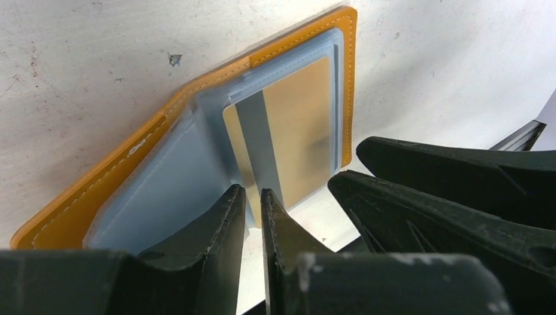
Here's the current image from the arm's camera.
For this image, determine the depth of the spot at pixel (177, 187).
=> 12.8cm
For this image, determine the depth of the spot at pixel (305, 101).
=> 15.0cm
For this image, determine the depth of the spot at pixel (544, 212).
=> 14.4cm
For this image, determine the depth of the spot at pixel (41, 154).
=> 10.3cm
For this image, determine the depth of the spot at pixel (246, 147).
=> 14.2cm
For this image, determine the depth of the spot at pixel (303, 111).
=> 15.3cm
